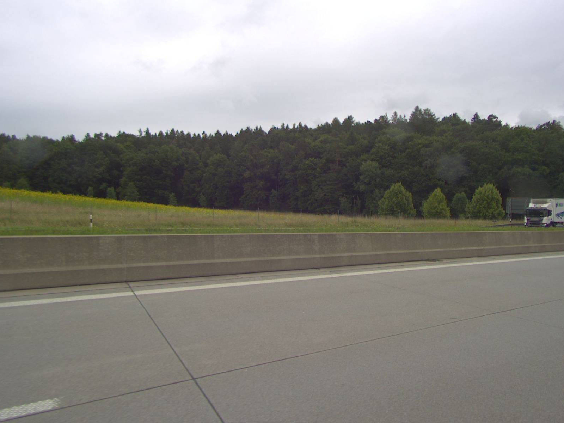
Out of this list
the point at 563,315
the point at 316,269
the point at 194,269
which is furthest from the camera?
the point at 316,269

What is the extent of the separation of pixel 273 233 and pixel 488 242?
10499 millimetres

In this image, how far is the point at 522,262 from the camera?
37.7 feet

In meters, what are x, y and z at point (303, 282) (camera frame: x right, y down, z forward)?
(0.45, 1.46, 7.44)

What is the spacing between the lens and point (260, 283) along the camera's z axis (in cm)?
717

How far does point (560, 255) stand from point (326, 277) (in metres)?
11.5

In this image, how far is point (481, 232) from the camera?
48.3ft

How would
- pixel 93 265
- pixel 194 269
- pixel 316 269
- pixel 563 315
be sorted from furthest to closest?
1. pixel 316 269
2. pixel 194 269
3. pixel 93 265
4. pixel 563 315

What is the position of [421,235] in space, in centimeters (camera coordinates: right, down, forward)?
(507, 83, 1278)

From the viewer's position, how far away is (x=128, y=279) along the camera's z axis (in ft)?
24.1

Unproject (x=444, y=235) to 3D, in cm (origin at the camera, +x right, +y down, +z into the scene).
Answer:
(617, 88, 1340)

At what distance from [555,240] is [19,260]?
22156mm

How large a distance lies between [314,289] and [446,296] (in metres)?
2.41

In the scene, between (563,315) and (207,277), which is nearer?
(563,315)

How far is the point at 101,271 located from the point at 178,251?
1677 mm

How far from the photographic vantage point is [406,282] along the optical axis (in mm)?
7739

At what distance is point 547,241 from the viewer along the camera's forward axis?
17.6 meters

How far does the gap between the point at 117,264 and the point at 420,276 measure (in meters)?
6.92

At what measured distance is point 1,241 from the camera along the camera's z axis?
638 cm

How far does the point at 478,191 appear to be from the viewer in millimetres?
66811

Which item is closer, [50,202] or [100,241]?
[100,241]

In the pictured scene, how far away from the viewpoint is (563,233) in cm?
1865

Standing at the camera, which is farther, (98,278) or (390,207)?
(390,207)
